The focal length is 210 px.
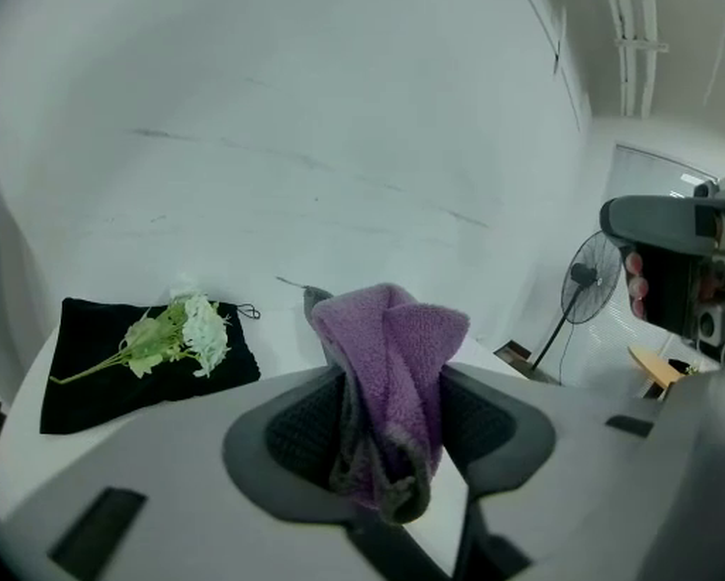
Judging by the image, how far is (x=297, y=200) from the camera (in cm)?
36.7

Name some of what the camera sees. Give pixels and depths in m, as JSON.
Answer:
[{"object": "bunched purple cloth", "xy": [390, 351], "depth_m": 0.099}]

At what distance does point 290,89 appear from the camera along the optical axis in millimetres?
257

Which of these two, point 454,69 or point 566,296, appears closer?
point 454,69

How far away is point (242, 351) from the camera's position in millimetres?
278

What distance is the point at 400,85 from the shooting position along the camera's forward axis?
0.323 metres

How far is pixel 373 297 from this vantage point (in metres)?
0.116

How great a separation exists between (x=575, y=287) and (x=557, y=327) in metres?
0.383

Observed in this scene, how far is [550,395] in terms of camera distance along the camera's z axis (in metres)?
0.059

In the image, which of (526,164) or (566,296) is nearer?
(526,164)

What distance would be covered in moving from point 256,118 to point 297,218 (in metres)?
0.189

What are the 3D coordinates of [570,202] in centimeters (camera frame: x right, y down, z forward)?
(190.8, -76.2, 132.1)

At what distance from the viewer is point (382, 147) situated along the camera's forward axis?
1.264ft

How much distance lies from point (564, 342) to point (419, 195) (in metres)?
2.238

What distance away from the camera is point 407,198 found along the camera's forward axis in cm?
48.2

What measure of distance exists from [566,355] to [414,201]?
2348mm

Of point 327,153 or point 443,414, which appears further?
point 327,153

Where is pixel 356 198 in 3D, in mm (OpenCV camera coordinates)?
(-14, -192, 421)
